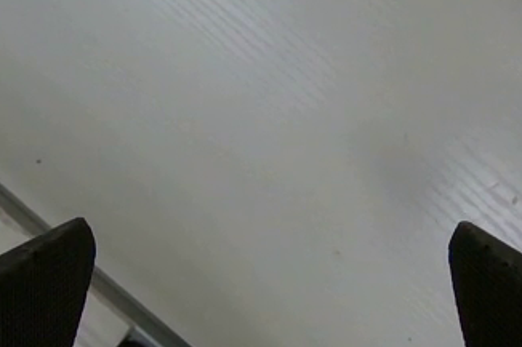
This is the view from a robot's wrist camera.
Question: Determine the left-right offset of the metal strip at (149, 333) from the fingertips. Answer in cm. A rough figure will do.
Answer: 8 centimeters to the left, more or less.

Question: How far is it, along the gripper's heading, from the fingertips to the metal strip at (149, 333), in cm? A rough figure will do.
Answer: 8 centimeters forward.

